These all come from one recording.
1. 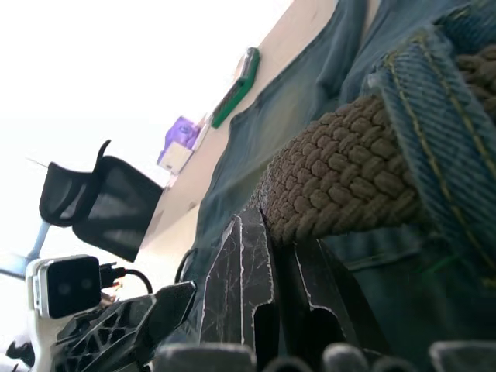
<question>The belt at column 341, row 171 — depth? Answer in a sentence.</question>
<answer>The camera sees the belt at column 341, row 171 at a depth of 6.4 cm.</answer>
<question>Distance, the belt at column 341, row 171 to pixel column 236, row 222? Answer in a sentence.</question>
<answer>Measured point to point, the belt at column 341, row 171 and pixel column 236, row 222 are 2.9 cm apart.</answer>
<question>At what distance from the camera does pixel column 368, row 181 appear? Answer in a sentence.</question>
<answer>Looking through the camera, pixel column 368, row 181 is about 6.0 cm away.</answer>
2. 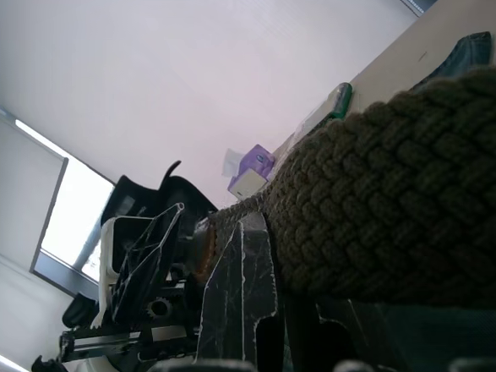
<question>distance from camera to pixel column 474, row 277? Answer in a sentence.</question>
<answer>Measured from the camera, pixel column 474, row 277 is 5.5 cm away.</answer>
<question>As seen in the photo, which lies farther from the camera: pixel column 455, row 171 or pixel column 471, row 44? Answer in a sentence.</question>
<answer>For pixel column 455, row 171 versus pixel column 471, row 44, the deeper object is pixel column 471, row 44.</answer>
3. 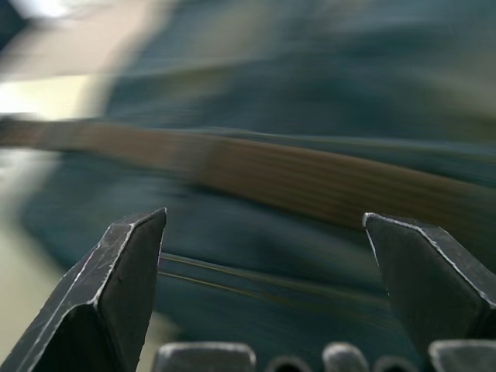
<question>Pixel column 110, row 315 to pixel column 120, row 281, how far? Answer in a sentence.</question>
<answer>The real-world distance between pixel column 110, row 315 and pixel column 120, row 281 is approximately 0.7 cm.</answer>
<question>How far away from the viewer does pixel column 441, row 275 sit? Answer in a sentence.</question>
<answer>Measured from the camera, pixel column 441, row 275 is 6.7 cm away.</answer>
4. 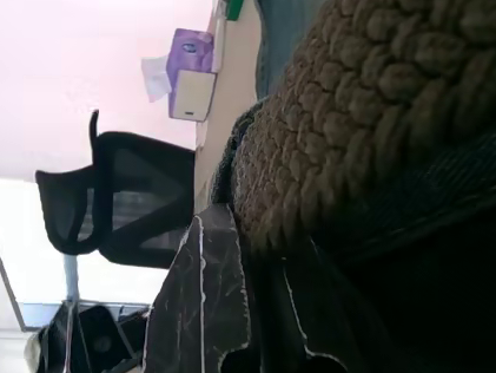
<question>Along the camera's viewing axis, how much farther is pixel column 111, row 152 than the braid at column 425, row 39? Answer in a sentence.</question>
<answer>The depth gap between the braid at column 425, row 39 and the farther pixel column 111, row 152 is 96.5 cm.</answer>
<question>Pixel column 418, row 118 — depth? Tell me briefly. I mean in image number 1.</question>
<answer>Pixel column 418, row 118 is at a depth of 5.8 cm.</answer>
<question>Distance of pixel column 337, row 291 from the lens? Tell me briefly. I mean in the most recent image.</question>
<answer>Pixel column 337, row 291 is at a depth of 7.0 cm.</answer>
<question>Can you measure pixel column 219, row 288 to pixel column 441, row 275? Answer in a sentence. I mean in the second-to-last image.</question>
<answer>The vector from pixel column 219, row 288 to pixel column 441, row 275 has a length of 10.3 cm.</answer>
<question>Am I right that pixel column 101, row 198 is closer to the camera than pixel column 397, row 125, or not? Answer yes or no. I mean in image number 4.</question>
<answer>No</answer>
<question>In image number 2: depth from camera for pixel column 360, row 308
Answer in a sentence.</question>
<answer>The range from the camera to pixel column 360, row 308 is 6.6 cm.</answer>
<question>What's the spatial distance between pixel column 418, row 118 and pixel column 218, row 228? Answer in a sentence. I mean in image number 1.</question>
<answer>The direct distance between pixel column 418, row 118 and pixel column 218, row 228 works out to 31.8 cm.</answer>
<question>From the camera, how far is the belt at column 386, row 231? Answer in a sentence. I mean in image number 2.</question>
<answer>Relative to the camera, the belt at column 386, row 231 sits at a depth of 5.9 cm.</answer>
